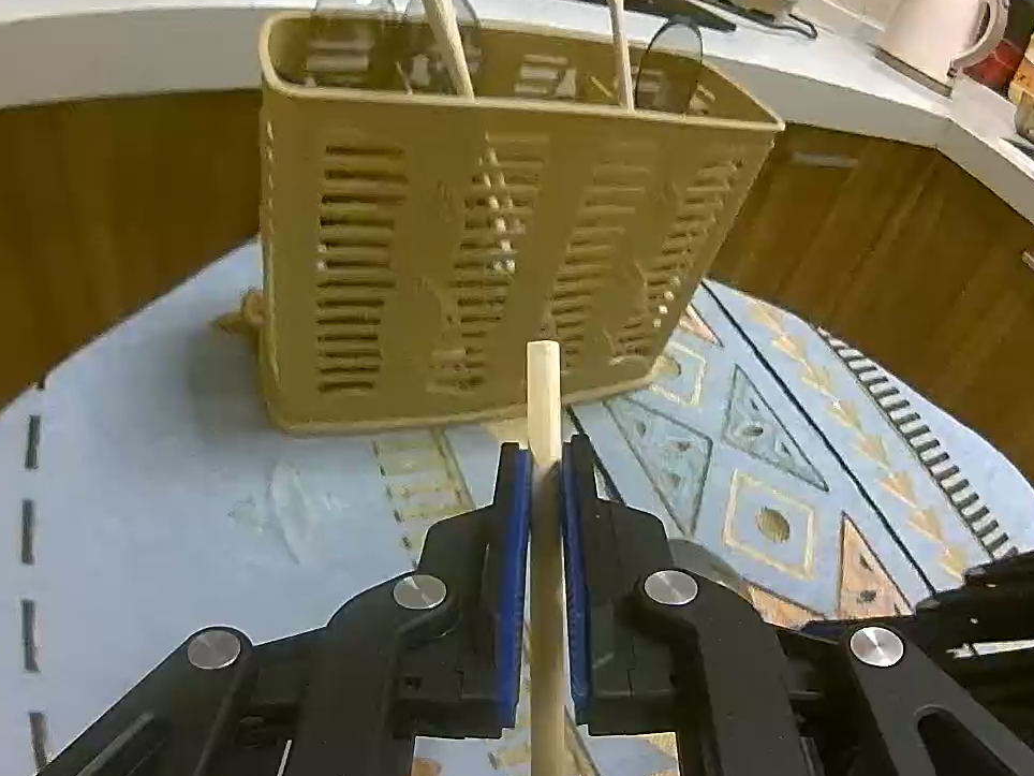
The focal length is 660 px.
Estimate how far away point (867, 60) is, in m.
0.873
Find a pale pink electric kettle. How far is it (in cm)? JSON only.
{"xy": [946, 14], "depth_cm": 87.3}
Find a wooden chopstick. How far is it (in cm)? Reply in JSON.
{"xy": [546, 555], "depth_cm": 11.3}
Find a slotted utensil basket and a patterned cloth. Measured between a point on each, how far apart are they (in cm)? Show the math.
Slotted utensil basket: pixel (485, 232), depth ≈ 21.2 cm
Patterned cloth: pixel (142, 523), depth ≈ 19.4 cm
Difference across the image ≈ 16.1 cm
Depth difference = 21.2 − 19.4 = 1.8 cm
Distance = √(difference across the image² + depth difference²) = √(16.1² + 1.8²) = 16.2 cm
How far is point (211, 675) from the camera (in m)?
0.059
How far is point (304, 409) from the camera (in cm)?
24.1
